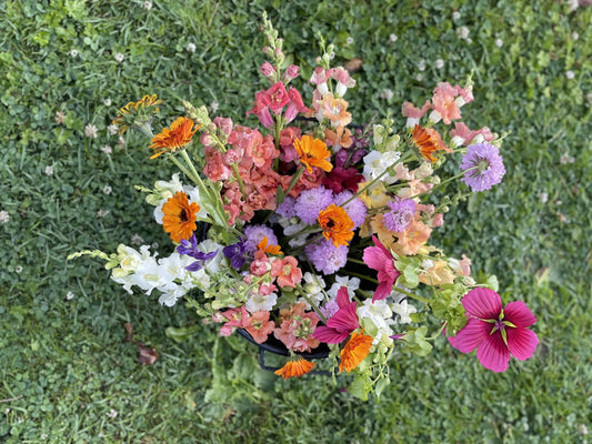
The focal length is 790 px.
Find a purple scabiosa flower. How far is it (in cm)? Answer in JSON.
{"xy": [482, 167], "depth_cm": 85.9}
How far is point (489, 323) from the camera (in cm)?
79.7
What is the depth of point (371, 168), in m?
0.89
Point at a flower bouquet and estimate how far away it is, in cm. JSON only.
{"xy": [324, 226], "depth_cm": 81.6}
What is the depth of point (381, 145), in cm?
87.6
